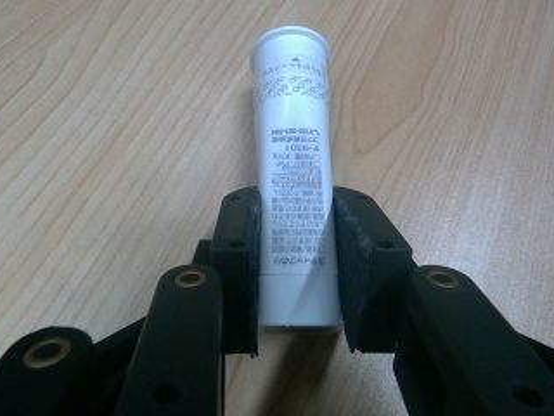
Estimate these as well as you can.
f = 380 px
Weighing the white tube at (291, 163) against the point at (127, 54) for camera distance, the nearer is the white tube at (291, 163).
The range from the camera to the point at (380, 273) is 3 inches.
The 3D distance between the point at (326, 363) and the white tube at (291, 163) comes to 2 inches.
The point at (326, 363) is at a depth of 4 inches.
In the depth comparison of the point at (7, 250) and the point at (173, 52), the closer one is the point at (7, 250).
